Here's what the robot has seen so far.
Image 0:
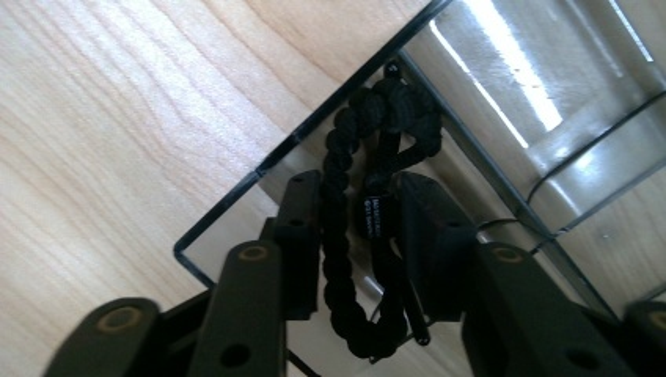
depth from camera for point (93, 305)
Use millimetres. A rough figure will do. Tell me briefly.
Depth: 128mm.
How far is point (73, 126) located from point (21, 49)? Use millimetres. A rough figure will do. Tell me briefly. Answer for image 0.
Around 25mm, point to point.
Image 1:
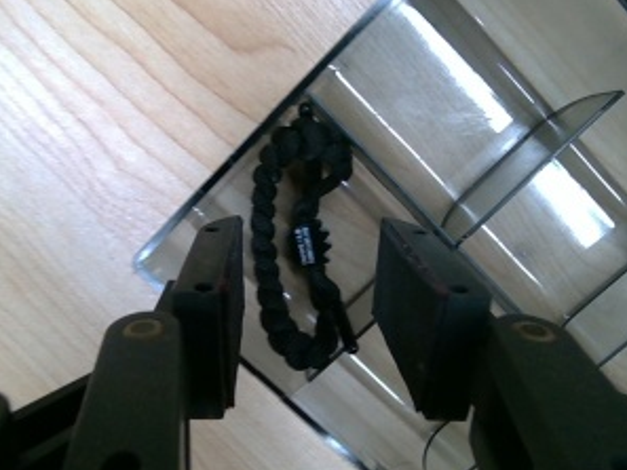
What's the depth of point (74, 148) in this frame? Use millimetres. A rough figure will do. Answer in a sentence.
It's 145mm away.
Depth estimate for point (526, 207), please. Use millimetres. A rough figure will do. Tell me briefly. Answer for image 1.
Roughly 158mm from the viewpoint.
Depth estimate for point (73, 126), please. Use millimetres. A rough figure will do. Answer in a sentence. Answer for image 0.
It's roughly 108mm from the lens.
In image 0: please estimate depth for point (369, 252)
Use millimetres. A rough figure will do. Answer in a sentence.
It's about 98mm away.
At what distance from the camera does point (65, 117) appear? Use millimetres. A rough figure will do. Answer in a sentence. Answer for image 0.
Its depth is about 108mm.
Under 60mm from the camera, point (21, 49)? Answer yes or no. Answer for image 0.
No
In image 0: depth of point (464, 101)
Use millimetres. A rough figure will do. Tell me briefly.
Roughly 99mm from the viewpoint.
